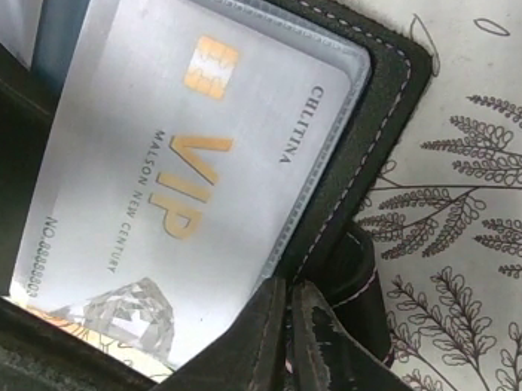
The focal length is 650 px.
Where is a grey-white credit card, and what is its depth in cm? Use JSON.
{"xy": [200, 119], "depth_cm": 14.7}
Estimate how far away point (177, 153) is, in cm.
15.1
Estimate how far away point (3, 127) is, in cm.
13.9
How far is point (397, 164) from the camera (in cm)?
13.9
